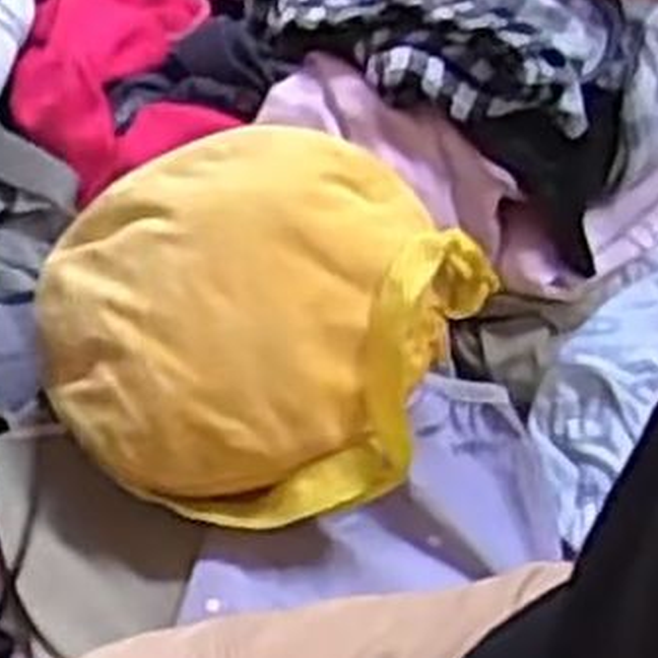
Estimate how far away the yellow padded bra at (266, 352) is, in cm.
68.1
